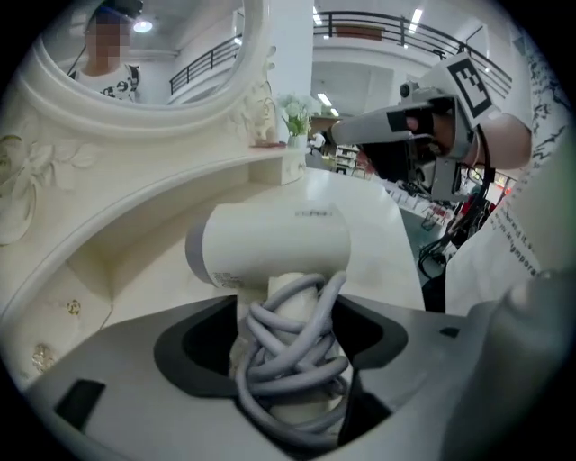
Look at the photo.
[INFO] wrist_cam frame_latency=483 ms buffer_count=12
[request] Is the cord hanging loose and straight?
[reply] No, the cord is wrapped and tangled in a bundle.
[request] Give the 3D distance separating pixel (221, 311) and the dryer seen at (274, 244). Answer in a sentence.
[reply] As the crow flies, pixel (221, 311) to the dryer seen at (274, 244) is 4.9cm.
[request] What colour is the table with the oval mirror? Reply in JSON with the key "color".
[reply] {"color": "white"}
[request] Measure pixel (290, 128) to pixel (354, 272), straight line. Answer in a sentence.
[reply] The distance from pixel (290, 128) to pixel (354, 272) is 52.4cm.
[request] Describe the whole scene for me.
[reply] A gripper is at a pale vanity table with a mirror and carved floral trim, and a hair dryer with its cord wound around it is right in front of the gripper. A person is reflected in the mirror, and another handheld device with a black-and-white square marker is on the right. Behind them is a bright indoor space with an upper-level railing and ceiling lights.
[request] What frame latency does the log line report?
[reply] 483 ms
